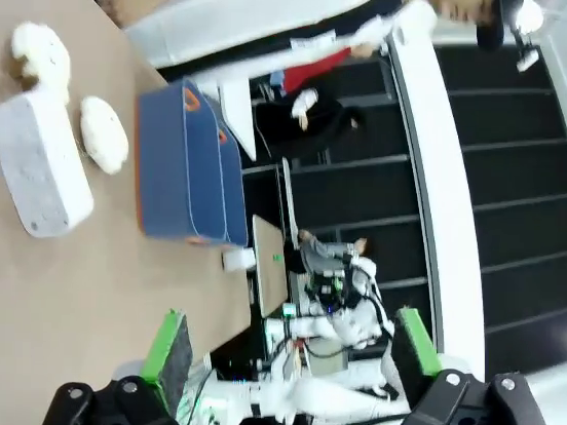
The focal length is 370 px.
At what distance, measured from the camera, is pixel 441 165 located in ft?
13.989

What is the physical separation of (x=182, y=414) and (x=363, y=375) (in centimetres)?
363.0

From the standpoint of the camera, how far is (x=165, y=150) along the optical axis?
568 mm

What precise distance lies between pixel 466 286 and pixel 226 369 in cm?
319.0

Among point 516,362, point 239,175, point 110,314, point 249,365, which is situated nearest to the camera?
point 110,314

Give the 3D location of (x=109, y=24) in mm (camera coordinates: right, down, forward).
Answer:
(-284, -310, 510)

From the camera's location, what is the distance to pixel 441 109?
170.94 inches

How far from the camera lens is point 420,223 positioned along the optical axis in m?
4.435

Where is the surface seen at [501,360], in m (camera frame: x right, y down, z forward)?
(2.785, 1.878, 3.914)

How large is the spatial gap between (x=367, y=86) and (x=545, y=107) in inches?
103.02

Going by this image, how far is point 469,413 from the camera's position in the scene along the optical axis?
0.084 metres

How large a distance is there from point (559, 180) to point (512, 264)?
4.495 feet

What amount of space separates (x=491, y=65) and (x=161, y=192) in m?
5.273

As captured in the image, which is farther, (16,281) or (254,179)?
(254,179)

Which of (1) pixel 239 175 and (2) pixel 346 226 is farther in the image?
(2) pixel 346 226

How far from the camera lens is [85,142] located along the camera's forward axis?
418mm

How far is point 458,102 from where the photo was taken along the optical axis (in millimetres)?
4357

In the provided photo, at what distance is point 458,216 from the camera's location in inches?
164.00

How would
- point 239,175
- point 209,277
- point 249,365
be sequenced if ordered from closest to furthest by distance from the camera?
point 209,277 → point 239,175 → point 249,365

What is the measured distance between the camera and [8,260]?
0.282 m

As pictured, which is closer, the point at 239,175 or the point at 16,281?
the point at 16,281

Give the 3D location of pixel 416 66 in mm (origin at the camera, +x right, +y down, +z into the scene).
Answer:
(1763, -1934, 4463)

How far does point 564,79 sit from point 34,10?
5751mm
